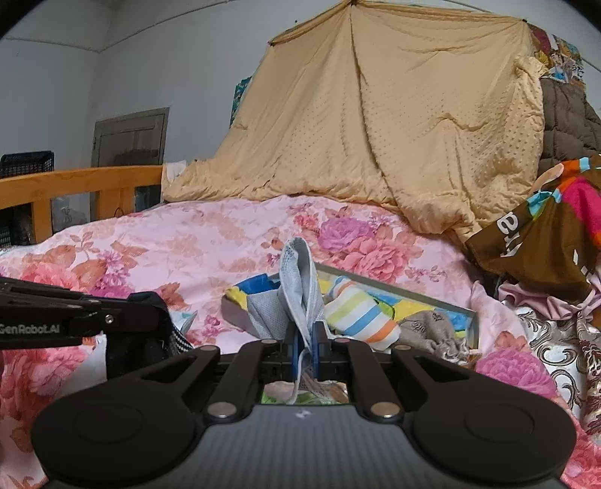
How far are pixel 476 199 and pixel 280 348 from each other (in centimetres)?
77.2

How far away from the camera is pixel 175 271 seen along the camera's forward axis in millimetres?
414

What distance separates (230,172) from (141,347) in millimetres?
866

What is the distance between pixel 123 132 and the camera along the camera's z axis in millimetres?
1505

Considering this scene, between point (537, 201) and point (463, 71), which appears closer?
point (537, 201)

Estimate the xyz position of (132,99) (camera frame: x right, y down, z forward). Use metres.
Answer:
(-1.194, -1.122, 1.416)

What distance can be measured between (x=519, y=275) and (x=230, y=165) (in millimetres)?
949

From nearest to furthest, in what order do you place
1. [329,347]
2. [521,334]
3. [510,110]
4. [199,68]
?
[329,347]
[521,334]
[510,110]
[199,68]

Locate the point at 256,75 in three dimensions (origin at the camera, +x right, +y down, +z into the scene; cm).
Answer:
(-22.3, -86.0, 107.4)

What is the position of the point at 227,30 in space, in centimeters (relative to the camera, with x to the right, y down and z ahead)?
(-43.0, -128.9, 111.5)

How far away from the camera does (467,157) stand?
75.3 centimetres

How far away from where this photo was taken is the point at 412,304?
18.82 inches

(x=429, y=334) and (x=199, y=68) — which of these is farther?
(x=199, y=68)

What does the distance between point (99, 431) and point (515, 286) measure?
584mm

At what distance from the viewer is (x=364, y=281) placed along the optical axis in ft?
1.75

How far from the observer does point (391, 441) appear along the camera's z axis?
45mm

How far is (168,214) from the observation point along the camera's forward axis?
51.7cm

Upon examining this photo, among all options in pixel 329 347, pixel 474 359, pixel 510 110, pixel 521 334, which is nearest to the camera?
pixel 329 347

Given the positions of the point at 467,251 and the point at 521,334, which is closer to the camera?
the point at 521,334

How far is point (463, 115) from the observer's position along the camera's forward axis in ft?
2.55

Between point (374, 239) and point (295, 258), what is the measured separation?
1.704 feet

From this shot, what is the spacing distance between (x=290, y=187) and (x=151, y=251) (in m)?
0.46

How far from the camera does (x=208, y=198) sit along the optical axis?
2.456 feet
